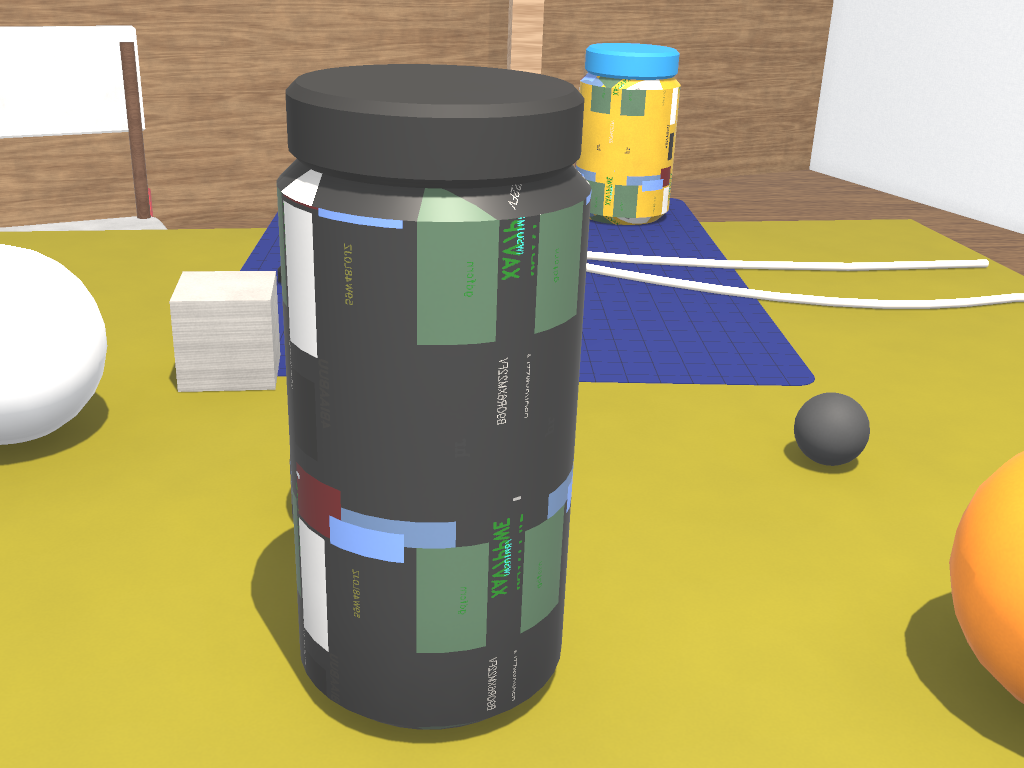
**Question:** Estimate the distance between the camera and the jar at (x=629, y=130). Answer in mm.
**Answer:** 637 mm

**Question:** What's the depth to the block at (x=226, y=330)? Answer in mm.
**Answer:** 408 mm

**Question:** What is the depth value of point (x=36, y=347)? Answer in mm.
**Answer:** 340 mm

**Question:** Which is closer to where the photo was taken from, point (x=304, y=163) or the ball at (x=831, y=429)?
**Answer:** Point (x=304, y=163)

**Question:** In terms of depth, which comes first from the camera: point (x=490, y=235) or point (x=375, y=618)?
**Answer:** Point (x=490, y=235)

